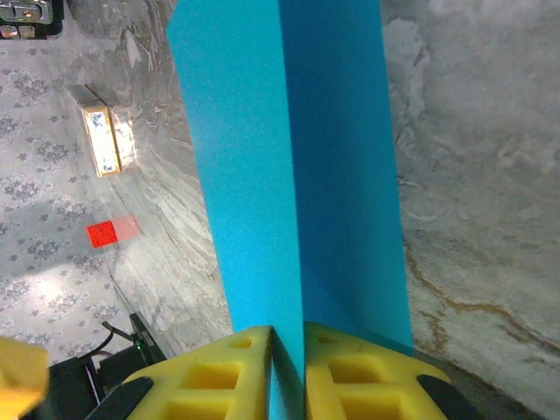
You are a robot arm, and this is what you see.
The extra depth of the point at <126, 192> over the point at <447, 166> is 9.8 in.
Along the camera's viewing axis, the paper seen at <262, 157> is 2.8 in out.
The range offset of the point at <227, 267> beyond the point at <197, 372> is 2.5 in.
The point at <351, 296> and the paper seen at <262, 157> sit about 1.4 in from each other.
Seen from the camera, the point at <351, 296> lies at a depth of 3.0 in.
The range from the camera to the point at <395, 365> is 2.7 in.
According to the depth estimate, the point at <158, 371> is 2.6 in from the camera.
